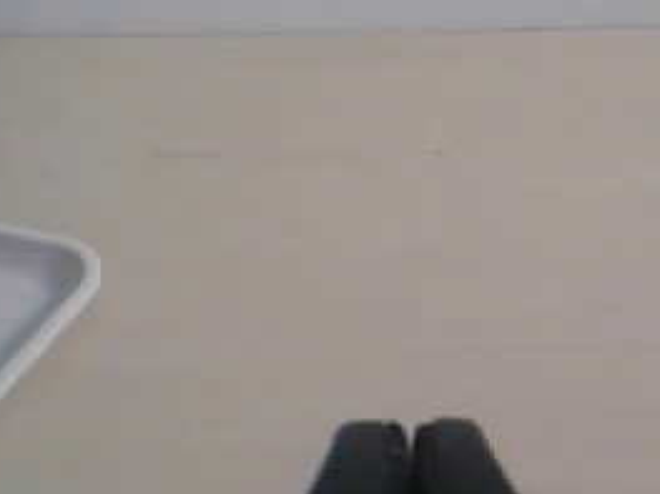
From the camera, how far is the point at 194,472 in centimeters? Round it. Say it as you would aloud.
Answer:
forty centimetres
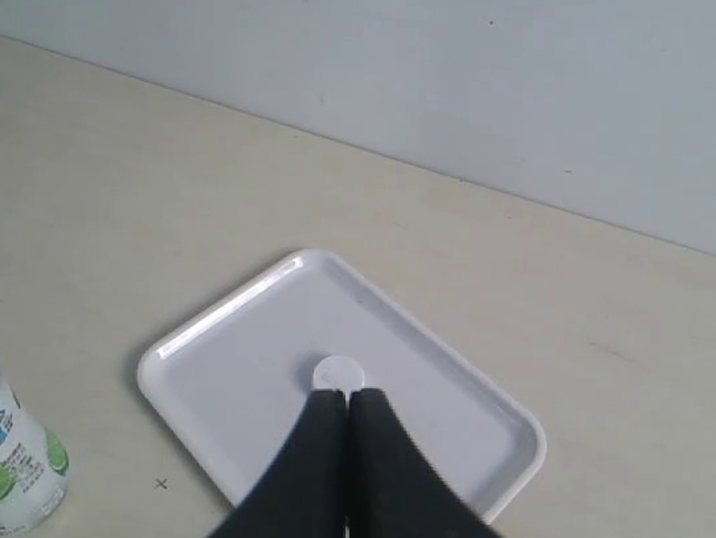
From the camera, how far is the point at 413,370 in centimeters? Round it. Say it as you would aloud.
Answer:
fifty-one centimetres
